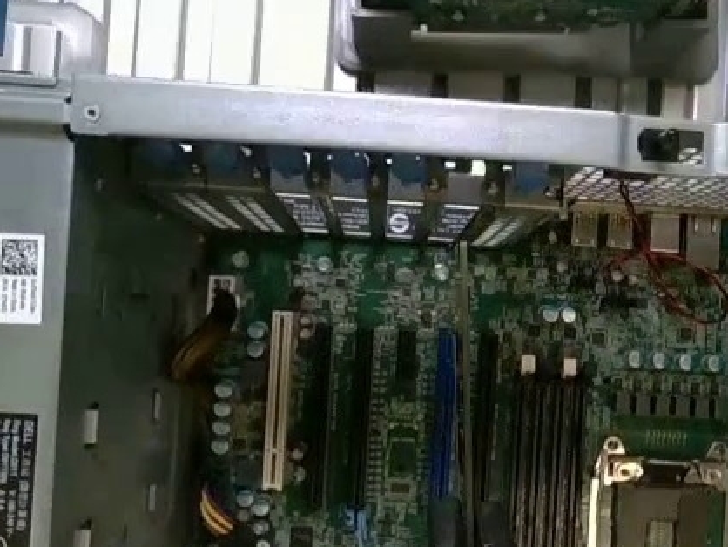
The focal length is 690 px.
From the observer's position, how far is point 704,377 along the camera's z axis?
33.9 cm

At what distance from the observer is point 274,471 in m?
0.326

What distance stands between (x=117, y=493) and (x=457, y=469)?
0.525ft

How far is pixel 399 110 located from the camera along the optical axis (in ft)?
0.651

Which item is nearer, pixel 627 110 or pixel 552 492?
pixel 552 492

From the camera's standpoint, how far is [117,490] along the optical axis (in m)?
0.247

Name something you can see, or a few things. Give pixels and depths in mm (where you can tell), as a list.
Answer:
- processor socket (659, 513): 332 mm
- ram (465, 408)

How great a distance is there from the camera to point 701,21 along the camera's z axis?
0.334 metres

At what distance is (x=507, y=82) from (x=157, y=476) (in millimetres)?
266

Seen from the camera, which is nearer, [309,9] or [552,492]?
[552,492]

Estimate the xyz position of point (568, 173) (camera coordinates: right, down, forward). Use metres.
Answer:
(0.069, -0.034, 0.229)

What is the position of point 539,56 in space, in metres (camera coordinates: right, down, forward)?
(0.094, -0.116, 0.372)

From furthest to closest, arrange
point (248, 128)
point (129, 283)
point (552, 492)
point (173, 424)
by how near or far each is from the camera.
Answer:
point (552, 492), point (173, 424), point (129, 283), point (248, 128)

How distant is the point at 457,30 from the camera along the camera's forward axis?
1.171 ft

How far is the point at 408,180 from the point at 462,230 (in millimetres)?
73

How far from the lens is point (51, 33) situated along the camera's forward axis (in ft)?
0.787

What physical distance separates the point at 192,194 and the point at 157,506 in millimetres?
135

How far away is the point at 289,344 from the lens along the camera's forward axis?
33.2 centimetres
